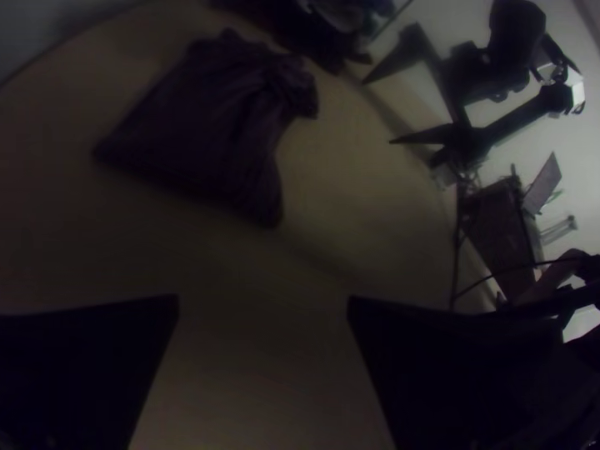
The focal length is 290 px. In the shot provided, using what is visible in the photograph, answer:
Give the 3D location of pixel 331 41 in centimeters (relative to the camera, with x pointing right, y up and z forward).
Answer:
(7.0, 34.6, 46.3)

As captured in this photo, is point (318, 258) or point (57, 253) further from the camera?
point (318, 258)

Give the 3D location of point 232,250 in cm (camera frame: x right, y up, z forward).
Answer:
(-6.9, -2.6, 28.6)

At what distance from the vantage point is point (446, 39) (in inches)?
40.61

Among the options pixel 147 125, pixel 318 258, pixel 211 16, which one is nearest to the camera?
pixel 147 125

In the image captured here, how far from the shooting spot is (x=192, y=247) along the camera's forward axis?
0.265 m

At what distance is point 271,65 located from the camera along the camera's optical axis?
36.1 cm

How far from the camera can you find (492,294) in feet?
1.951

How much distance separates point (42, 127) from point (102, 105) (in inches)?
3.04

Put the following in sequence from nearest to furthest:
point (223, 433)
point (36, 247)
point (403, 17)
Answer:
point (36, 247)
point (223, 433)
point (403, 17)

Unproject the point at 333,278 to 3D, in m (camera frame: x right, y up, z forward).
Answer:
(0.041, -0.064, 0.343)

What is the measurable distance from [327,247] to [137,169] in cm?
23.5

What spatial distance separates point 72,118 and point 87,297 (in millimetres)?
201

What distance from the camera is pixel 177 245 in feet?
0.843

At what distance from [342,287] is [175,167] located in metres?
0.238

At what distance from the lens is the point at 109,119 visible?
256 mm

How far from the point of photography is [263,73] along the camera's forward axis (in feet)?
1.150

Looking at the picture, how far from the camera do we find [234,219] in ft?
0.982

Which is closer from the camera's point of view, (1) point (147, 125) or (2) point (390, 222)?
(1) point (147, 125)

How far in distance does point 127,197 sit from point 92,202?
0.123ft

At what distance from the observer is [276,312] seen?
28.8 cm

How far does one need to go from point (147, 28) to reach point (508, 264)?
1.162 m

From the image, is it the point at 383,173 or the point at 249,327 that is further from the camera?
the point at 383,173
